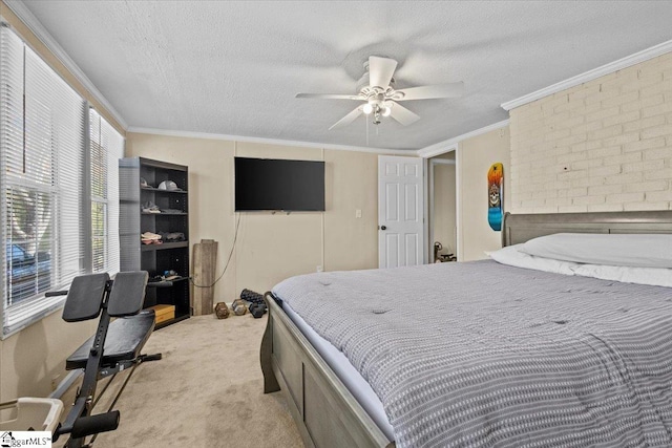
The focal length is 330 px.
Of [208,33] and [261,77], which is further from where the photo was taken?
[261,77]

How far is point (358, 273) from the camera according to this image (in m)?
2.31

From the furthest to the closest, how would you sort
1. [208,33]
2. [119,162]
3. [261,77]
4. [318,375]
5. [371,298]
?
1. [119,162]
2. [261,77]
3. [208,33]
4. [371,298]
5. [318,375]

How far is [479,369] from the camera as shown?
85 cm

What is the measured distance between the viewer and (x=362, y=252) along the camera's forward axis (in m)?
5.21

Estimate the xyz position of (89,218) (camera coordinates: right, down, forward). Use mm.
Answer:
(-2119, -45, 2814)

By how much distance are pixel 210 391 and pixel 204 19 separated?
7.72ft

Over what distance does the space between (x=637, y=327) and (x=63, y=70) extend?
3.59 metres

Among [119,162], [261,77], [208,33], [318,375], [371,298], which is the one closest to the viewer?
[318,375]

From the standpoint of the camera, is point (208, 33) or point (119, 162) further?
point (119, 162)

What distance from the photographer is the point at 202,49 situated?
2.23 metres

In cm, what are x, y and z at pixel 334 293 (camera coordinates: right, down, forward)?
(-1, 36, 170)

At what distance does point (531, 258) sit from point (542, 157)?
1.12 m

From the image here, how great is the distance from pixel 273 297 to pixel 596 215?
8.61 feet

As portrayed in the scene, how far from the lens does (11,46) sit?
69.5 inches

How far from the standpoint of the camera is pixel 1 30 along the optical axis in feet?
5.47

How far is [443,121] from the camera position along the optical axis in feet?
12.6

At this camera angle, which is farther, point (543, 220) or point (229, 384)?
point (543, 220)

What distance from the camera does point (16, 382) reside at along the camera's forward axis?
5.71ft

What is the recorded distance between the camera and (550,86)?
9.58 ft

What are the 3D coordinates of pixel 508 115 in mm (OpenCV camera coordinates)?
(1930, -1208, 3654)

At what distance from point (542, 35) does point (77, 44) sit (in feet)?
9.99

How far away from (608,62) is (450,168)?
394 centimetres
